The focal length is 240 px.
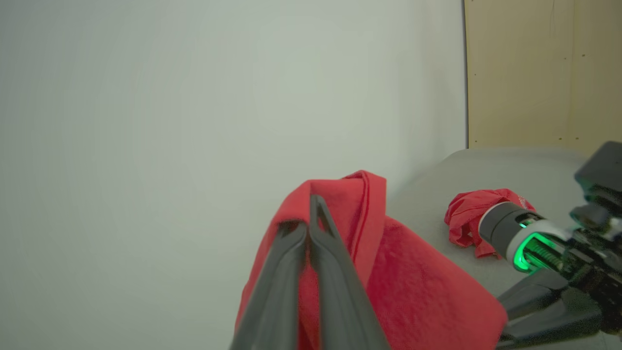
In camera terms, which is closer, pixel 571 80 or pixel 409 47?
pixel 409 47

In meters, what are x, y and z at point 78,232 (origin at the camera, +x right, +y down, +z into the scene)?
(-0.510, 0.104, 0.488)

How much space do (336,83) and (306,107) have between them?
17.9 cm

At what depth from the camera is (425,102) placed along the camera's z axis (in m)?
1.412

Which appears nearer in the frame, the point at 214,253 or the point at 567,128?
the point at 214,253

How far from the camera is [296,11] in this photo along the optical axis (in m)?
0.756

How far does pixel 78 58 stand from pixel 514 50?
260.6 cm

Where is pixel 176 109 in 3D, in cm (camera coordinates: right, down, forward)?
(-33.8, -18.9, 57.7)

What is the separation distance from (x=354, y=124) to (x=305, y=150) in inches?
11.56

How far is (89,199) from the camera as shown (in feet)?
1.618

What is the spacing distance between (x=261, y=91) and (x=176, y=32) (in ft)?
0.824

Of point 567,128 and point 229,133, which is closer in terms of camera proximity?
point 229,133

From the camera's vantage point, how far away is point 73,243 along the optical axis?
0.482 m

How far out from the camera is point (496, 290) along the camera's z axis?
45.2 centimetres

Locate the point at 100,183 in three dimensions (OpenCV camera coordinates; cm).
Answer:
(-47.0, -0.4, 50.2)

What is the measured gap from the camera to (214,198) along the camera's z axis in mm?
666

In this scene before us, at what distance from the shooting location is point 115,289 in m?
0.538

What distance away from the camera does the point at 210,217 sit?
665 millimetres

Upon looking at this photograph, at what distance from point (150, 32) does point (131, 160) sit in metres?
0.298

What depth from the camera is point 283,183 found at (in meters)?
0.806

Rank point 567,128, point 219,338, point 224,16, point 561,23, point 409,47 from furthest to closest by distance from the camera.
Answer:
point 567,128 → point 561,23 → point 409,47 → point 219,338 → point 224,16

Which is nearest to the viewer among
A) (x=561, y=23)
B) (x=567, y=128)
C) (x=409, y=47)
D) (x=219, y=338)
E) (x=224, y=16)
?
(x=224, y=16)

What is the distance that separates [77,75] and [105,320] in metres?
0.550
